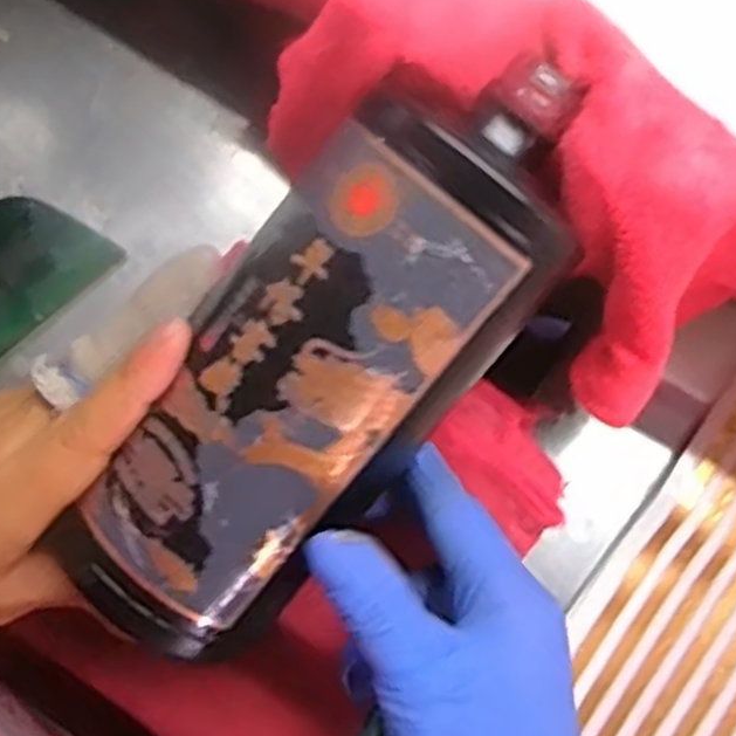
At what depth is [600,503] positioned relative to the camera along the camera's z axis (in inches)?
15.47

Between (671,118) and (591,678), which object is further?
(591,678)

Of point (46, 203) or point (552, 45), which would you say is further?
point (46, 203)

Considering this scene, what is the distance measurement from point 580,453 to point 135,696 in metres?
0.21

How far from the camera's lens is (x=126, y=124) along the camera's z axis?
1.334 ft

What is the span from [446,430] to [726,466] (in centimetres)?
12.4

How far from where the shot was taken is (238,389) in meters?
0.25

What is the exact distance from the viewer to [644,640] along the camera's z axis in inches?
14.82

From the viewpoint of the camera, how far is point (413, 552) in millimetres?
320

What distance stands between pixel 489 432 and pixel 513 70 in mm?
133

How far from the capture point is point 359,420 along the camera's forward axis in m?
0.25

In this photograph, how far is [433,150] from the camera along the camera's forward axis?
25.7 cm

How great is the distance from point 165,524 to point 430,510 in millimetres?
83

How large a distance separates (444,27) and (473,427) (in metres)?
0.15

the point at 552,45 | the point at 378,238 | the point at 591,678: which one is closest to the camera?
the point at 378,238

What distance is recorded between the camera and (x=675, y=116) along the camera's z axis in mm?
255

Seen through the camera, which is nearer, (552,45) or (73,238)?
(552,45)

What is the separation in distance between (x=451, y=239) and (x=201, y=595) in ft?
0.40

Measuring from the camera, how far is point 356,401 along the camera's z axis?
0.823 feet

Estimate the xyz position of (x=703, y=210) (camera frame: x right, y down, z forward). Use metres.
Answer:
(0.092, -0.043, 0.255)

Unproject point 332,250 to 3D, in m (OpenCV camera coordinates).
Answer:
(-0.009, -0.031, 0.247)

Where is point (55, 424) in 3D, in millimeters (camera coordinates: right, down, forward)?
(-91, 16, 270)

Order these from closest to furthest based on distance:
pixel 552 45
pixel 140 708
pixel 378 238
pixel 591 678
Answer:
pixel 378 238, pixel 552 45, pixel 140 708, pixel 591 678
